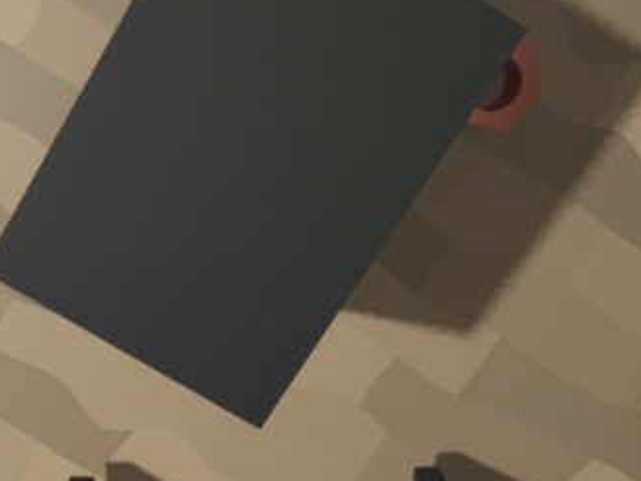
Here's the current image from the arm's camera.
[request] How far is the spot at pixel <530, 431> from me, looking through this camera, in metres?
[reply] 0.163
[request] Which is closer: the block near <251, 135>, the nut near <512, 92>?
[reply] block
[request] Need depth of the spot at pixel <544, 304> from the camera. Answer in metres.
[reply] 0.156
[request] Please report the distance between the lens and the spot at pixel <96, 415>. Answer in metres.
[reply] 0.152
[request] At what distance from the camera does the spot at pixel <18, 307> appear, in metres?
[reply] 0.145
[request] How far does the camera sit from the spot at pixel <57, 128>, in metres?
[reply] 0.137
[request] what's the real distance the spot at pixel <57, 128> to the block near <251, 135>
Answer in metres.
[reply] 0.069
